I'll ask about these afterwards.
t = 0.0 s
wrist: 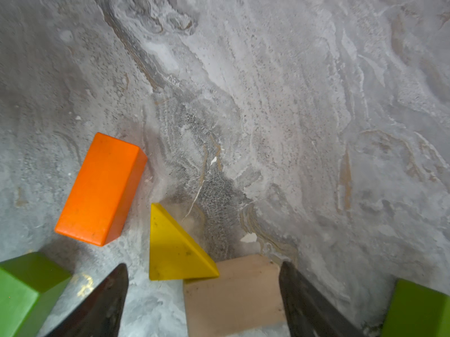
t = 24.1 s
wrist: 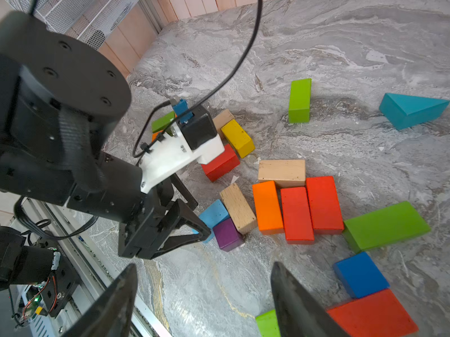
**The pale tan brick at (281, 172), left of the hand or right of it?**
right

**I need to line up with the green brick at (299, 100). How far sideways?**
5.7 inches to the right

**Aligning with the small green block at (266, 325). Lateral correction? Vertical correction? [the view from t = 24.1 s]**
2.5 inches to the right; 5.3 inches down

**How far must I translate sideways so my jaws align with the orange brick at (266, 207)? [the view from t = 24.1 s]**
3.1 inches to the right

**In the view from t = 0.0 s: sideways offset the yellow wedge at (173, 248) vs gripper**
0.8 inches to the left

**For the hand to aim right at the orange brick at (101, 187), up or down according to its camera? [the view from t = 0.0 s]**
up

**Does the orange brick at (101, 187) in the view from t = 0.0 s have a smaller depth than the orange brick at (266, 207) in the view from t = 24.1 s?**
yes

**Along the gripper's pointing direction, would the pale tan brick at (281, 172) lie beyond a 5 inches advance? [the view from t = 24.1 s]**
yes

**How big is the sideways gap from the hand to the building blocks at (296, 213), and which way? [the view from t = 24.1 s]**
4.2 inches to the right

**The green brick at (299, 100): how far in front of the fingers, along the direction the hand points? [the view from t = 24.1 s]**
9.7 inches

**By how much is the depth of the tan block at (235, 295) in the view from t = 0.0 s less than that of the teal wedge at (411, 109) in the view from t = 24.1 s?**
4.5 inches

